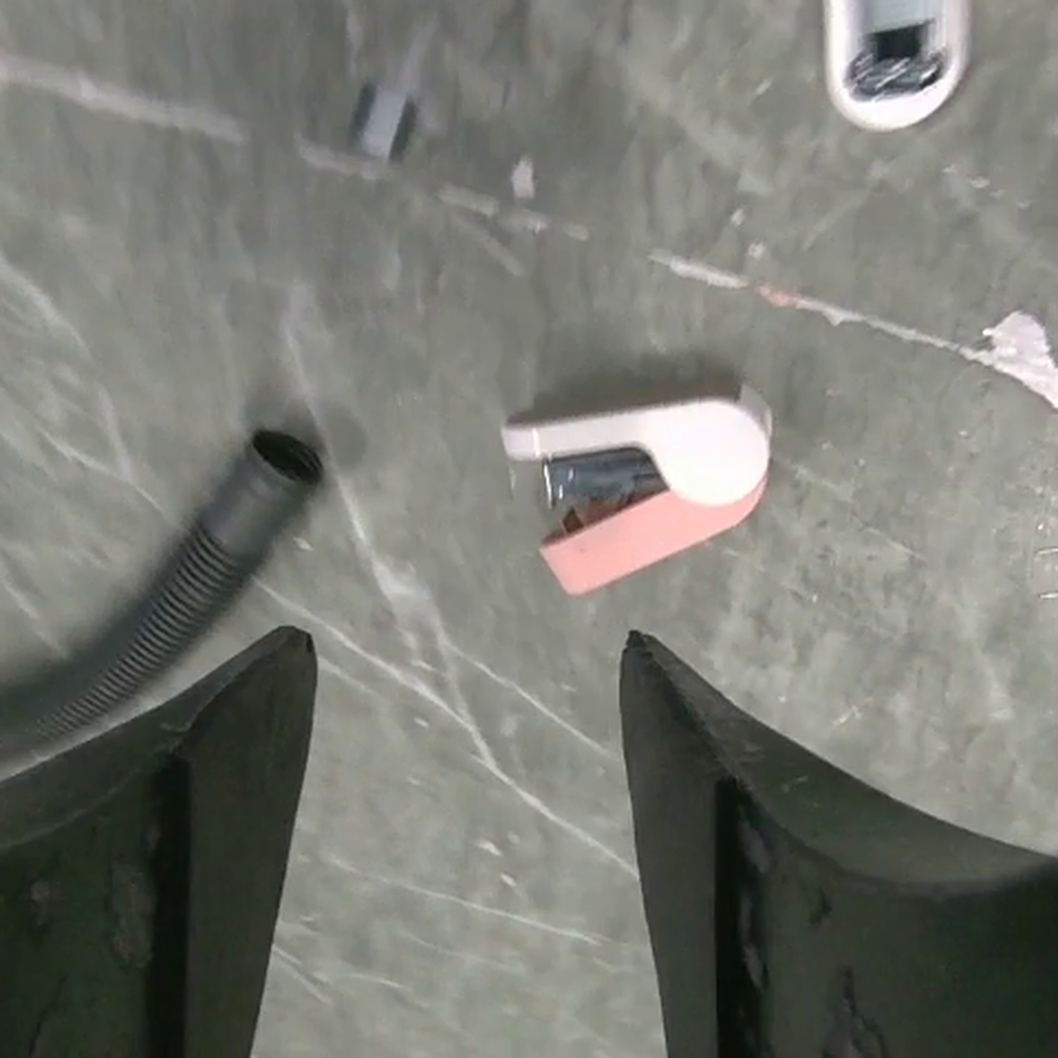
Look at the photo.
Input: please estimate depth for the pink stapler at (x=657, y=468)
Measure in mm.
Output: Roughly 234 millimetres
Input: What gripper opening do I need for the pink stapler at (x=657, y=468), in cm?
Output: Roughly 3.8 centimetres
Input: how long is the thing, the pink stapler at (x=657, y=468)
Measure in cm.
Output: Roughly 5.8 centimetres
